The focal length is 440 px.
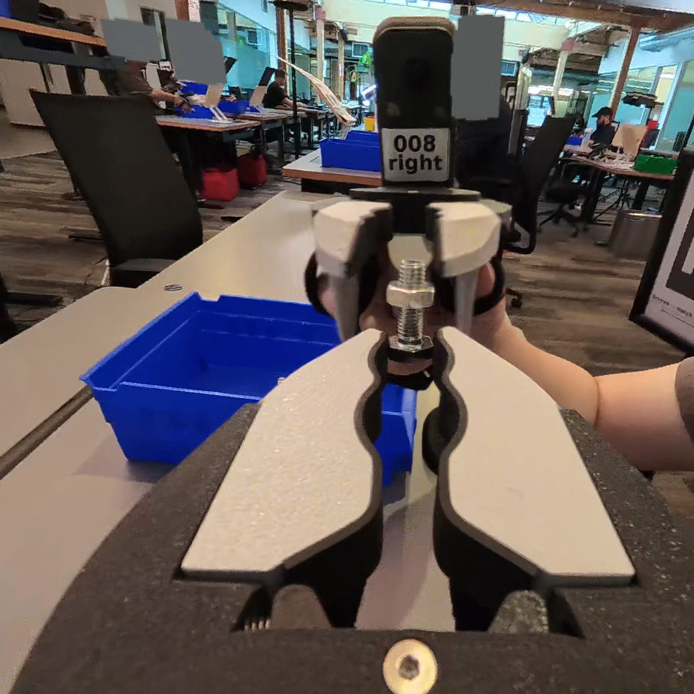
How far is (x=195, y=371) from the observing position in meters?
0.60

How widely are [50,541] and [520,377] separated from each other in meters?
0.43

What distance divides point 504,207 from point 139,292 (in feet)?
2.54

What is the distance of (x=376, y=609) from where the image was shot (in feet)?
1.08

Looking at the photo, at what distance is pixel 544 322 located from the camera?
2481 mm

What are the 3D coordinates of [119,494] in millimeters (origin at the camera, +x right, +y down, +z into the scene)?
(-199, 137, 435)

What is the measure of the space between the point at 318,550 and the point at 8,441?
54.6 cm

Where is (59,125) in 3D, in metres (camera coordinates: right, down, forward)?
(-0.682, -0.541, 1.242)

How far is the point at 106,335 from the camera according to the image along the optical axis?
70.8 cm

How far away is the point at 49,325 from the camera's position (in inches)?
28.71

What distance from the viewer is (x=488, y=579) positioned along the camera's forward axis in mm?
65

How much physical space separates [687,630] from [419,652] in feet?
0.12

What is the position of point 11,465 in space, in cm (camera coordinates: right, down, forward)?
(-30.8, 11.6, 47.3)

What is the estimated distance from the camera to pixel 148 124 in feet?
5.12

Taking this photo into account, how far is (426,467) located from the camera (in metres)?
0.46

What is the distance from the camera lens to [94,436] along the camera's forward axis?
50.7 centimetres
